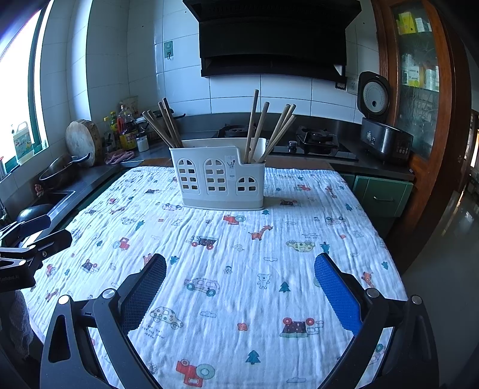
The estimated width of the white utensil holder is 18 cm.
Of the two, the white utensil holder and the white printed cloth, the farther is the white utensil holder.
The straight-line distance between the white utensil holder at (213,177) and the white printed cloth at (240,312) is 25 cm.
